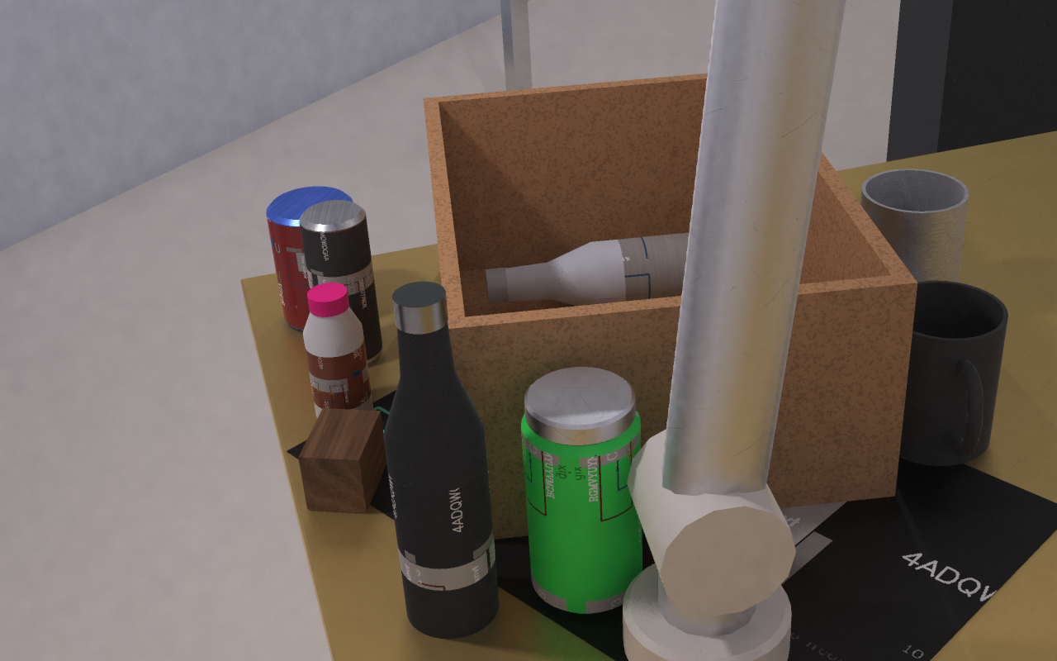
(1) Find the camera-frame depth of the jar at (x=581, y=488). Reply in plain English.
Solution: I'd say 80.4 centimetres.
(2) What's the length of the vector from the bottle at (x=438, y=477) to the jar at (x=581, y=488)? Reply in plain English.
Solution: Somewhere around 8.6 centimetres.
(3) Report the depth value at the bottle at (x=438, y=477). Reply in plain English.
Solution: 78.6 centimetres or so.
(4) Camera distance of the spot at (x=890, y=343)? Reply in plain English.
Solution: Roughly 88.2 centimetres from the viewpoint.
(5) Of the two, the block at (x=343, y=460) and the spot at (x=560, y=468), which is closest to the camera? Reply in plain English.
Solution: The spot at (x=560, y=468) is closer to the camera.
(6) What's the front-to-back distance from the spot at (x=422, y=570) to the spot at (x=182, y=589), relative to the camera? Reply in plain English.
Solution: I'd say 141.4 centimetres.
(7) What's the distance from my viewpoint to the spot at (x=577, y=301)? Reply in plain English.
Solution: Close to 116.2 centimetres.
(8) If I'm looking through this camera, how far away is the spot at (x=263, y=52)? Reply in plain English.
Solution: Depth: 390.4 centimetres.
